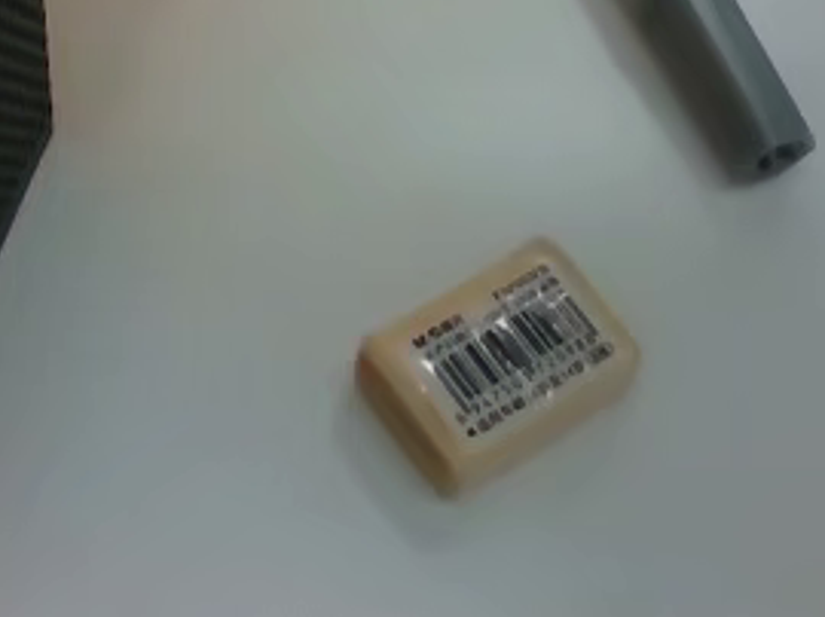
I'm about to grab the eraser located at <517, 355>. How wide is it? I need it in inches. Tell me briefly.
About 0.9 inches.
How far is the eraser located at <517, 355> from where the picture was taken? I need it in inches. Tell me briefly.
Maybe 9.7 inches.
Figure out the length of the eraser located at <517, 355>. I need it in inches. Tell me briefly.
Somewhere around 1.3 inches.
